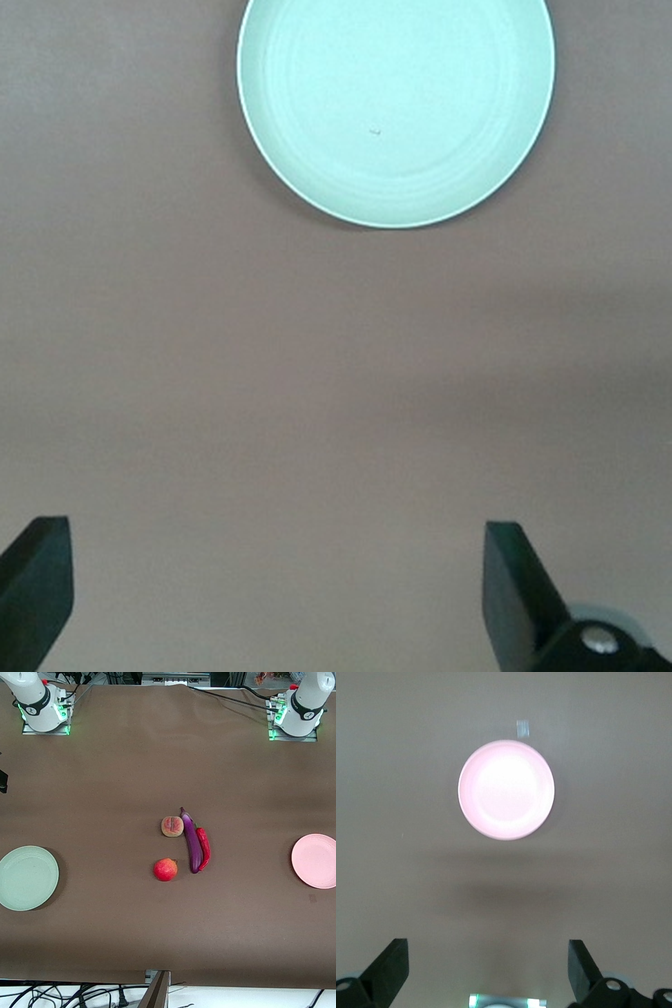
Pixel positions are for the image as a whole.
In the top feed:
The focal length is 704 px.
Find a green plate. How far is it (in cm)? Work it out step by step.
Position in the image: (396, 62)
Endpoints: (236, 63), (555, 63)
Size in pixels = 555 − 236 = 319 px
Real size ≈ 22.7 cm
Depth = focal length × real size ÷ size in pixels = 704 × 22.7 ÷ 319 = 50.1 cm
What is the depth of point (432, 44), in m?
0.51
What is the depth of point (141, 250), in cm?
54.1
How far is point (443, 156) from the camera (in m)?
0.52
